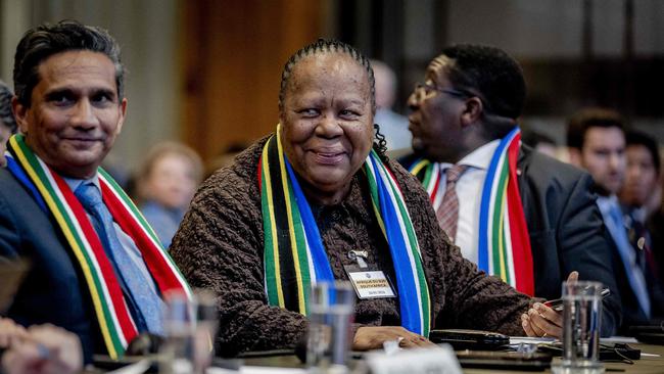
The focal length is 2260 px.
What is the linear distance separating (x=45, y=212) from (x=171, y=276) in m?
0.54

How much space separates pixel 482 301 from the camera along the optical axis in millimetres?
7437

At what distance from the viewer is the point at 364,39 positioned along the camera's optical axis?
686 inches

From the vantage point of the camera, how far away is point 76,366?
13.7ft

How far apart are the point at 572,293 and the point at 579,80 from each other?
37.2ft

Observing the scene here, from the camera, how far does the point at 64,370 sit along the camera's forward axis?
13.6 ft

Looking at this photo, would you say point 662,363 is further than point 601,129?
No

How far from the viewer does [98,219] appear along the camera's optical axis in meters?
5.96

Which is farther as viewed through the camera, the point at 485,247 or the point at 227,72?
the point at 227,72

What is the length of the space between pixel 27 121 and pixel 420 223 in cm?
176

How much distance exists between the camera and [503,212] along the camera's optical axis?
871cm

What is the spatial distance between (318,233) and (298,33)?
1094 centimetres

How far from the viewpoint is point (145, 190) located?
13328mm

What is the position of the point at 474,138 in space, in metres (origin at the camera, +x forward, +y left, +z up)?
(9.27, -0.58, 0.20)

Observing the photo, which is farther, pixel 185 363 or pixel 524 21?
pixel 524 21

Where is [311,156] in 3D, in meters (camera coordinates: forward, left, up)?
(6.77, 0.06, 0.09)

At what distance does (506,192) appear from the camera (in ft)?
28.9

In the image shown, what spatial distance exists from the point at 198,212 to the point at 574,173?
2.82 meters

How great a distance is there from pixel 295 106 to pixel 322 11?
10.7 meters

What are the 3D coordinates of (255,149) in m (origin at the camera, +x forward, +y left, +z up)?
(6.94, 0.23, 0.11)

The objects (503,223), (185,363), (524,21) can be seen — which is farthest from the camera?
(524,21)

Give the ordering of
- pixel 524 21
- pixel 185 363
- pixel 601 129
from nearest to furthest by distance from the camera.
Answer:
1. pixel 185 363
2. pixel 601 129
3. pixel 524 21

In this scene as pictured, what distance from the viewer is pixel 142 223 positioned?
20.5 feet
